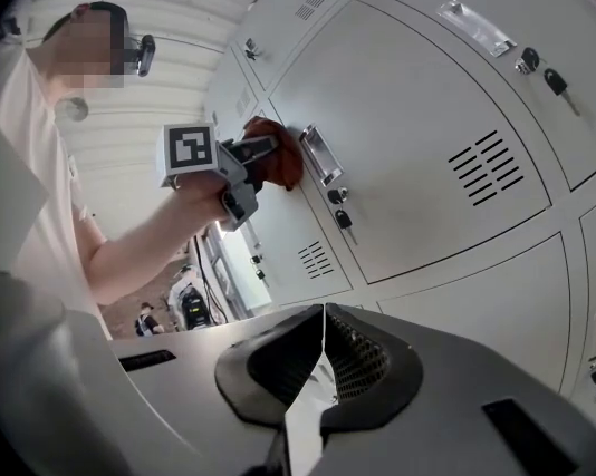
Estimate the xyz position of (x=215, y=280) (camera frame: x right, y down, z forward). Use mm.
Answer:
(-1653, 862, 3273)

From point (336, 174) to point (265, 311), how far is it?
2.429 metres

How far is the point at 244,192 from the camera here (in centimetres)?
24.6

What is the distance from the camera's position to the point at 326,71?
19.4cm

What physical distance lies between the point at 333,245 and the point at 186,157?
9.54 inches

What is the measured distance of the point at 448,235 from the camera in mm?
149

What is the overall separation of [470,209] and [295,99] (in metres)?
0.323

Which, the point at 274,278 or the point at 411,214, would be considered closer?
the point at 411,214

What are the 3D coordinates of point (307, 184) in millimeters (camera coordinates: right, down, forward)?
(15, -93, 282)

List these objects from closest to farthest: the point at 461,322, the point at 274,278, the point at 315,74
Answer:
the point at 461,322 → the point at 315,74 → the point at 274,278

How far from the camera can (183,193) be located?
0.657 ft

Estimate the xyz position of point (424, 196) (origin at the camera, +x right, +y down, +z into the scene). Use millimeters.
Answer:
(146, -46, 159)

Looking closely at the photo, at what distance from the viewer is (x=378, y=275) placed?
0.752 ft

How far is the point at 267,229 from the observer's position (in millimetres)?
402

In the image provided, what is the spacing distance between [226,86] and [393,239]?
2.200 feet

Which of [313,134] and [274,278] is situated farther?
[274,278]

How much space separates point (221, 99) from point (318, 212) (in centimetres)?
55.7

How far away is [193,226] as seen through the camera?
8.81 inches

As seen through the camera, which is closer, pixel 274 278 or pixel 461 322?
pixel 461 322

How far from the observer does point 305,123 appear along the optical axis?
0.824 ft

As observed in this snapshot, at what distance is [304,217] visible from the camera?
307 mm

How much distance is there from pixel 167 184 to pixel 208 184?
5.6 centimetres

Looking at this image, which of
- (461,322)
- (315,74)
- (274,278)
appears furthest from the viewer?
(274,278)
